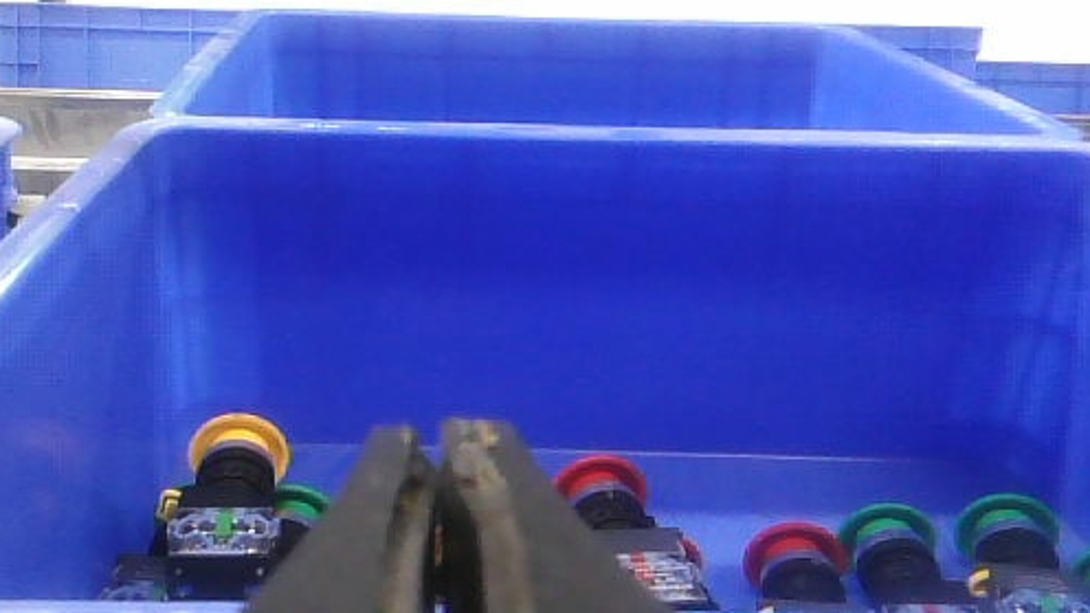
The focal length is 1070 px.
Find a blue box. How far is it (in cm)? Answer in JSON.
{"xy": [299, 67], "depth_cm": 78.1}
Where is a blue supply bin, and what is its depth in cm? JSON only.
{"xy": [818, 326], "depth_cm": 49.8}
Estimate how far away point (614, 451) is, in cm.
52.1
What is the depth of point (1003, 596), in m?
0.395
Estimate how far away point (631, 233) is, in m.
0.479
